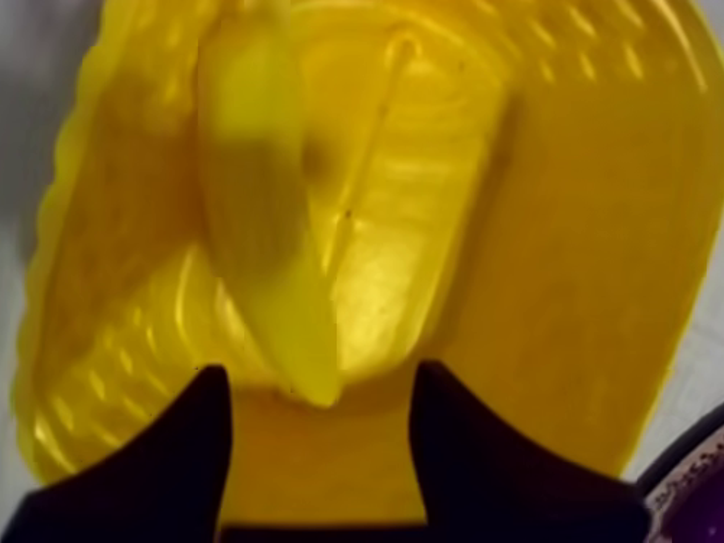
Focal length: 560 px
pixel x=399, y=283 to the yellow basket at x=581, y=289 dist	9 centimeters.
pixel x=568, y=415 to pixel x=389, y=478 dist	8 centimeters.
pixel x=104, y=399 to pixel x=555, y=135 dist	21 centimeters.
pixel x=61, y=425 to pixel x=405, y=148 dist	18 centimeters.
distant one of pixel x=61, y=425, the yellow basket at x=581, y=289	The yellow basket at x=581, y=289.
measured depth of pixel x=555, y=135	22 centimeters.
